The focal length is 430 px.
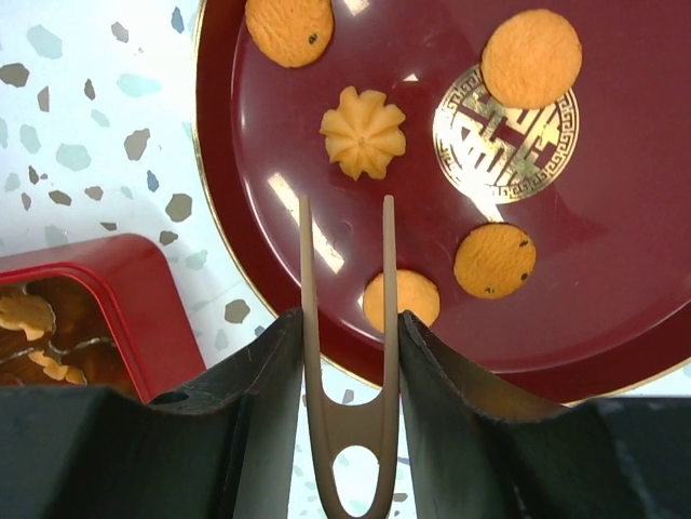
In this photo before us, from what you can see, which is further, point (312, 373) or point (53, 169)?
point (53, 169)

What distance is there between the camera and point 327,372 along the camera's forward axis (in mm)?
275

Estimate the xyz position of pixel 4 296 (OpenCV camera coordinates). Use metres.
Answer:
(-0.195, 0.017, 0.234)

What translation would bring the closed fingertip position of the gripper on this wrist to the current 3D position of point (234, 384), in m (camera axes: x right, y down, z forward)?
(-0.022, 0.005, -0.067)

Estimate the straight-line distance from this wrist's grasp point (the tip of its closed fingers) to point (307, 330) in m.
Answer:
0.017

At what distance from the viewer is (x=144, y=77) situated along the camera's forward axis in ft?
0.729

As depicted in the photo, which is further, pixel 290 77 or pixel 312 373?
pixel 290 77

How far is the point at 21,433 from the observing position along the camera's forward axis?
3.2 cm

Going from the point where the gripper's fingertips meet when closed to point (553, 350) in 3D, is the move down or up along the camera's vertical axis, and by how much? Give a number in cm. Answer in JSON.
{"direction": "down", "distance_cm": 3.2}

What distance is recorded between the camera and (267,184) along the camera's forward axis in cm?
23.1

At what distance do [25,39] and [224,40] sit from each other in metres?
0.114

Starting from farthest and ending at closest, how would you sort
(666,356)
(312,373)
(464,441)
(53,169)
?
(53,169)
(666,356)
(312,373)
(464,441)

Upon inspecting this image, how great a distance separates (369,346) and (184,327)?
0.117 m

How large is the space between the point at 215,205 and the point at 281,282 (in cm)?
5.6

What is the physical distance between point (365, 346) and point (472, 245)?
3.37 inches

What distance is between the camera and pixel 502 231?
0.733 feet

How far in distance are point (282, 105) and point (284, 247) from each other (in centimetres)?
7.6

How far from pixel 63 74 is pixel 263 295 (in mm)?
161

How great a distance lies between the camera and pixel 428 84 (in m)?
0.206

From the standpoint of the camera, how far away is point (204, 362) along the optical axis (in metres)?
0.282

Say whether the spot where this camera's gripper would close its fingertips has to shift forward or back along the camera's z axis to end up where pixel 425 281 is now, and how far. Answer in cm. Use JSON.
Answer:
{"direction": "forward", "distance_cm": 8.6}

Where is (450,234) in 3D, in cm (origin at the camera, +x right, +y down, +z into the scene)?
(5.3, -1.7, 23.1)

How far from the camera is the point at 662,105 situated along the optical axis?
20.1 centimetres

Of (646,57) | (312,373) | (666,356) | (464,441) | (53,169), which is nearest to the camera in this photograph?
(464,441)

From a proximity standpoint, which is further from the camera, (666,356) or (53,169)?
(53,169)

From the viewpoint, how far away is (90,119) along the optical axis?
23.3 cm

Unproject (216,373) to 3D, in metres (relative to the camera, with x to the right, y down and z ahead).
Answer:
(-0.029, 0.023, 0.089)
